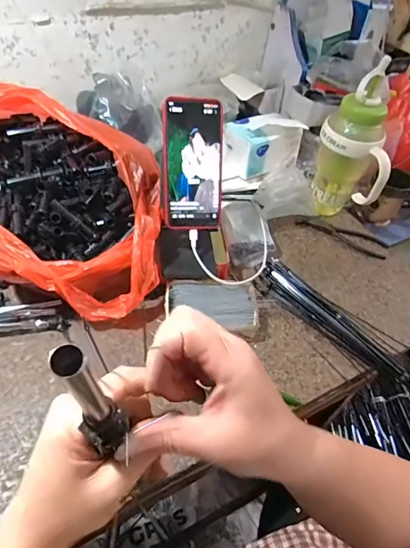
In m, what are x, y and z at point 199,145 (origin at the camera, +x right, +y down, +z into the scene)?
(-0.007, -0.167, 0.520)

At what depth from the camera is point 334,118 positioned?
0.660 metres

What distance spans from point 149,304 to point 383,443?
87.9 centimetres

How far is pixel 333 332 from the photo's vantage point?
570mm

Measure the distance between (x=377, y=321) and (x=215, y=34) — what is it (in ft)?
2.134

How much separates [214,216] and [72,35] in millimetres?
425

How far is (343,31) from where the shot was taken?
0.849 meters

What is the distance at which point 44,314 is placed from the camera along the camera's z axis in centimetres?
53.5

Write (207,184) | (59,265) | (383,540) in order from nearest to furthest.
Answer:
(383,540)
(59,265)
(207,184)

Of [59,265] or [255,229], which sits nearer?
[59,265]

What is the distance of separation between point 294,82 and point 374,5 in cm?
22.0

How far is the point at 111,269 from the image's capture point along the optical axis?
501 millimetres

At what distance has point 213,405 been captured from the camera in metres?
0.205

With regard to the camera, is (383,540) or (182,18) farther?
(182,18)

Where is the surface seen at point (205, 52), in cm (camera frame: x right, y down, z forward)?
(0.2, -45.6, 82.9)

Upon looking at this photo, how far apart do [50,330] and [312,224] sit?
502 mm

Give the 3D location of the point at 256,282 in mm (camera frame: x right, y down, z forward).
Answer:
(84, 16, 627)

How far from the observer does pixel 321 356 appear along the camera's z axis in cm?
54.5

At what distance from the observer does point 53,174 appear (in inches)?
20.92

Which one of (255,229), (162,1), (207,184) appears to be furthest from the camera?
(162,1)

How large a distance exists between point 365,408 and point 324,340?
678 mm

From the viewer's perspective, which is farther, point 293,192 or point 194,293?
point 293,192

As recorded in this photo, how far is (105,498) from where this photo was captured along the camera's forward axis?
19.4 centimetres
